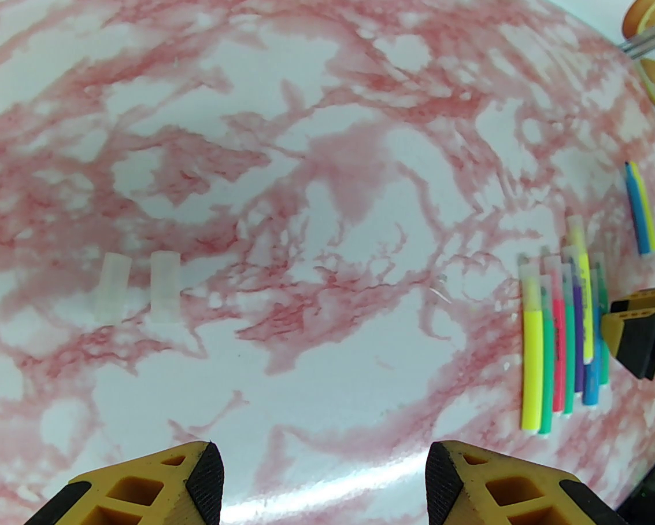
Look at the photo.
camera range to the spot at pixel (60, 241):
17.3 centimetres
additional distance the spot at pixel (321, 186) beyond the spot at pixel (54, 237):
5.5 centimetres
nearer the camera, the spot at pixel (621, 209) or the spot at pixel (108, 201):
the spot at pixel (108, 201)
